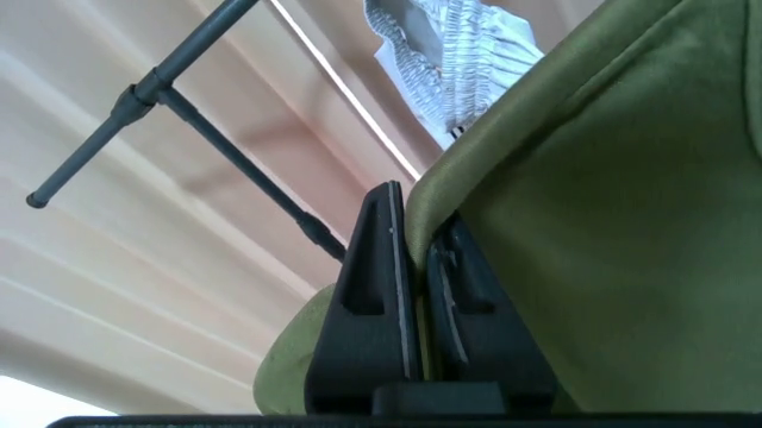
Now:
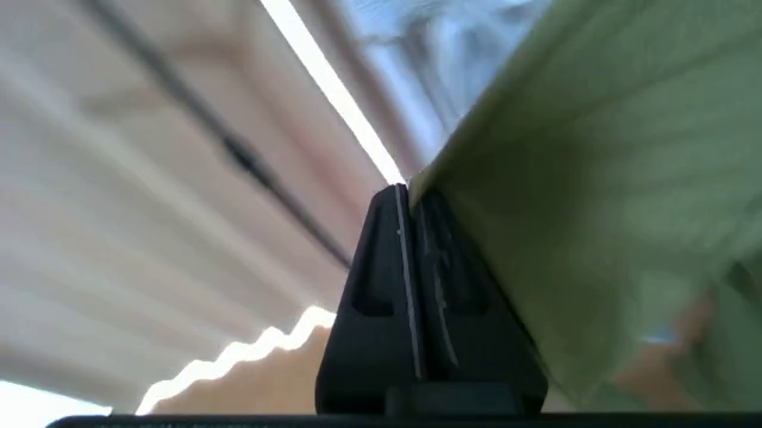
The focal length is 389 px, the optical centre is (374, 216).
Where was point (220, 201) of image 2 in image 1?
[295, 257]
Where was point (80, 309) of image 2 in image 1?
[179, 352]
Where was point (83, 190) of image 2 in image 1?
[184, 252]
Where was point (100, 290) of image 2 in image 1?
[196, 336]
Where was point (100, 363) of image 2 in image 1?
[195, 400]
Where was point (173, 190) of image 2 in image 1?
[255, 250]
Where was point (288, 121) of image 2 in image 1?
[352, 185]
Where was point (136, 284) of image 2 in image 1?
[224, 331]
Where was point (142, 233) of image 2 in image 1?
[229, 287]
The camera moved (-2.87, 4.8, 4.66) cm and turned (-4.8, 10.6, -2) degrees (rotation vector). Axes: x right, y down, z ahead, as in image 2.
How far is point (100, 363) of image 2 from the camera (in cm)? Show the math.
In image 1: (195, 400)
Lens distortion: small
Without the rotation = (195, 400) rotated by (4.8, -10.6, 2) degrees = (101, 371)
Disparity in y = 371 − 363 = 8 px, too small to triangulate
Estimated depth ≈ 124.3 cm
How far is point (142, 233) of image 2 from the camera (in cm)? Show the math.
In image 1: (229, 287)
Lens distortion: small
Without the rotation = (229, 287) rotated by (4.8, -10.6, 2) degrees = (140, 252)
Disparity in y = 252 − 233 = 19 px
Pixels from centre = 252 − 216 = 36 px
Depth = (focal length × move down − pixels from centre × move ahead) ÷ disparity = (389 × 4.8 − 36 × 4.66) ÷ 19 = (1867.2 − 167.76) ÷ 19 = 1699.44 ÷ 19 = 89.4 cm
